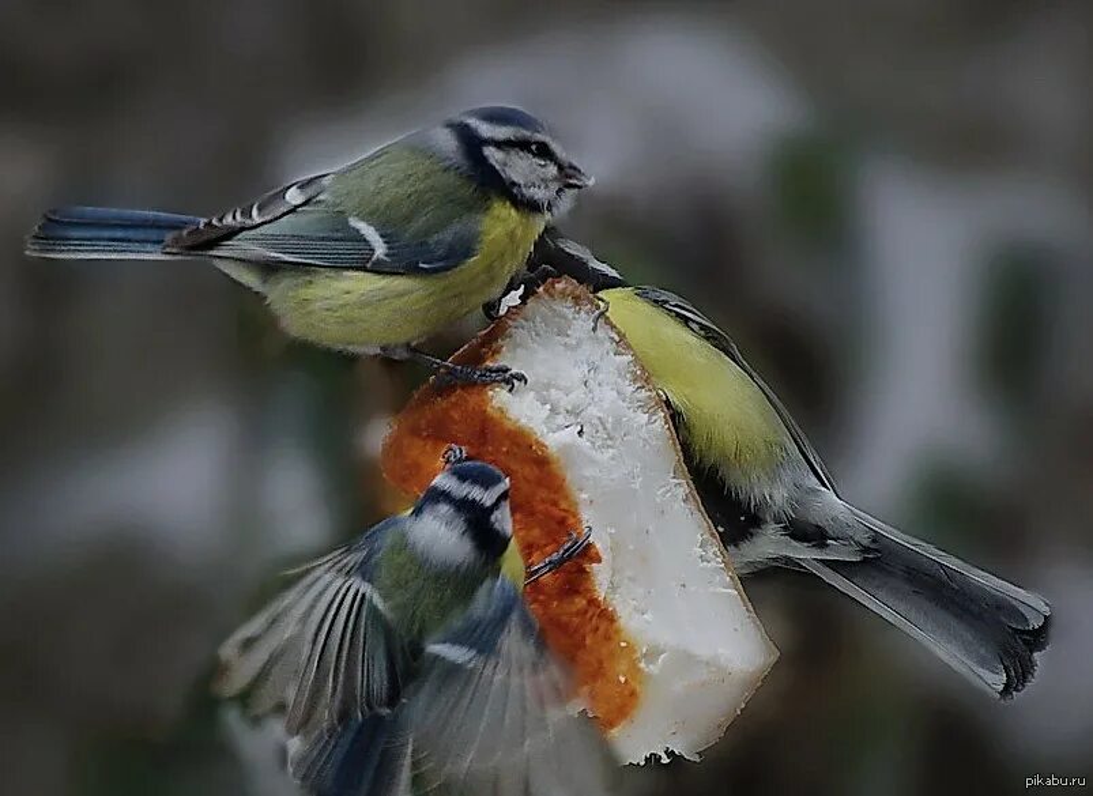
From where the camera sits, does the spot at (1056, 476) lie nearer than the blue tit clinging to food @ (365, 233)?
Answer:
No
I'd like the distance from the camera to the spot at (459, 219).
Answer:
About 35.0 centimetres.
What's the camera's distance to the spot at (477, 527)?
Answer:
Maybe 33.3 centimetres.
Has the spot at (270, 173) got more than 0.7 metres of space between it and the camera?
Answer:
No
